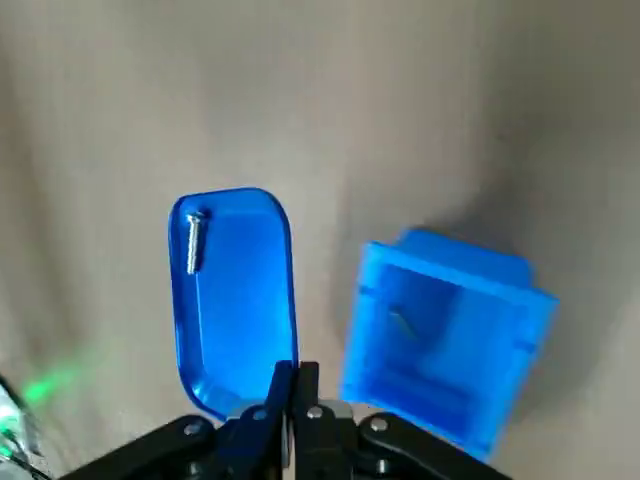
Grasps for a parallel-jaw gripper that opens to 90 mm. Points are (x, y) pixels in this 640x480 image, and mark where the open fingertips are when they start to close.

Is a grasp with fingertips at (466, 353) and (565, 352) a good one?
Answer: Yes

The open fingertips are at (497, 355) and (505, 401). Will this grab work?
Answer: No

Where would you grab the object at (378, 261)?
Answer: [[477, 370], [526, 389]]

